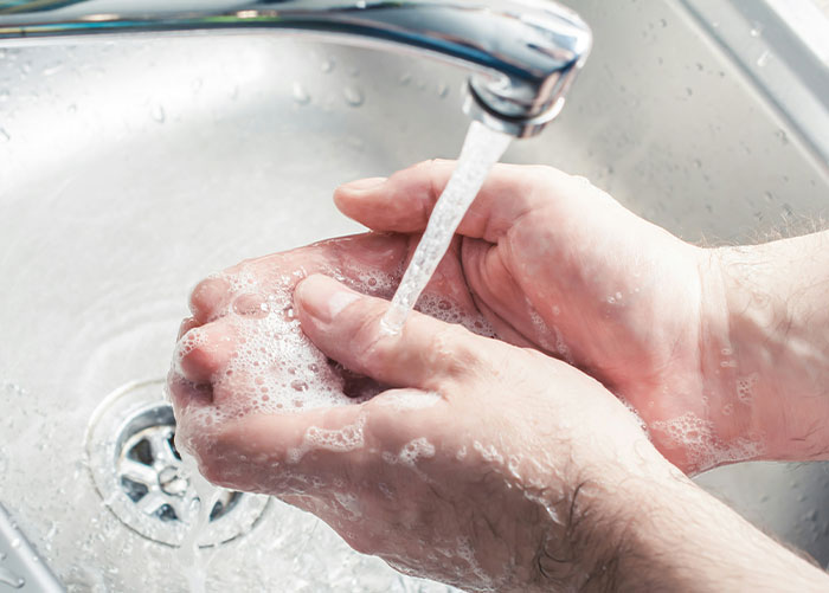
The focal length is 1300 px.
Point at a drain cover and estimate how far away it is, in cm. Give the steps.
Pixel: (155, 470)
Opposite edges: (96, 408), (222, 541)
Size in pixels = sqrt((222 - 96)^2 + (541 - 408)^2) = 183 px
Actual size: about 7.5 cm
Distance = focal length * actual size / size in pixels = 1300 * 7.5 / 183 = 53.3 cm
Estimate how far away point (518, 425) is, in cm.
42.4
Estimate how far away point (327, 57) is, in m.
0.633
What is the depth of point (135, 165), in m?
0.588
